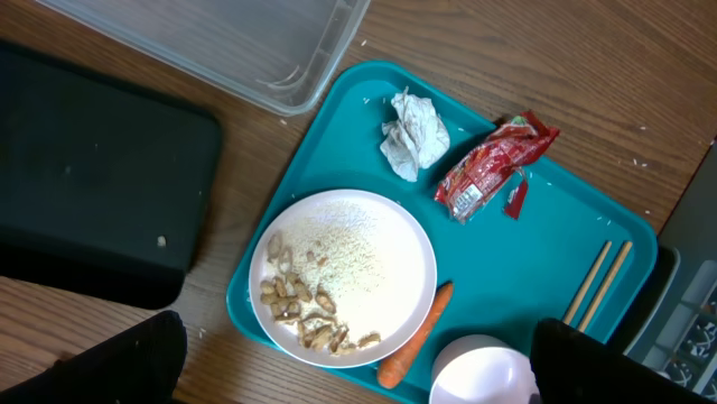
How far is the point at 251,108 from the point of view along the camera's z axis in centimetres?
34.1

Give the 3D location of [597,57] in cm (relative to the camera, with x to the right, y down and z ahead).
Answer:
(25.0, -15.2, 37.9)

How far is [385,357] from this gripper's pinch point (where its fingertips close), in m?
0.321

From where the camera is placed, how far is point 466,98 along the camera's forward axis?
1.204 ft

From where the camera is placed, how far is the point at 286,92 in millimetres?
340

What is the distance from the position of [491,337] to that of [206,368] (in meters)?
0.306

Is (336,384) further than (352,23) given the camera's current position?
Yes

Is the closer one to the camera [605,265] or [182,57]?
[182,57]

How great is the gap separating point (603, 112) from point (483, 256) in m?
0.202

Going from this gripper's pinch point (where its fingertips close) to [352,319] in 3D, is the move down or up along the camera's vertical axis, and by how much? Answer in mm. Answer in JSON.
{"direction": "down", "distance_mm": 87}

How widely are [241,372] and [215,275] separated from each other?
0.110 m

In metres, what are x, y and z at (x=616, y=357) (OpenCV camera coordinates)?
(0.050, 0.030, 0.070)

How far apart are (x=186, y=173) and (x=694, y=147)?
550 millimetres

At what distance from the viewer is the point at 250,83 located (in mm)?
335

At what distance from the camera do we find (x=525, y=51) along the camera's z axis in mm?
367

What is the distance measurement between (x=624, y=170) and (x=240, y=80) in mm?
420

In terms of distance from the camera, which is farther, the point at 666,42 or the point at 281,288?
the point at 666,42

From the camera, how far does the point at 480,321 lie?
1.338ft

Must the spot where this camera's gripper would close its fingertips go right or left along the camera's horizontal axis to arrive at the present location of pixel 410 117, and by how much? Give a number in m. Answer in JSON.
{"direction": "right", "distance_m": 0.045}

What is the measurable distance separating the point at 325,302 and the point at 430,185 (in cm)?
15.9

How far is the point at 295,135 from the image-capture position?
1.148ft

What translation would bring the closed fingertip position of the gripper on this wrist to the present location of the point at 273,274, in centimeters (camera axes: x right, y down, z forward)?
(-8.4, 3.7, 26.6)

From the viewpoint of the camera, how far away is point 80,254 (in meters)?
0.340

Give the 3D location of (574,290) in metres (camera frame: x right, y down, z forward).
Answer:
(0.248, 0.100, 0.418)

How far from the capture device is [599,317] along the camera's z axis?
42.6 centimetres
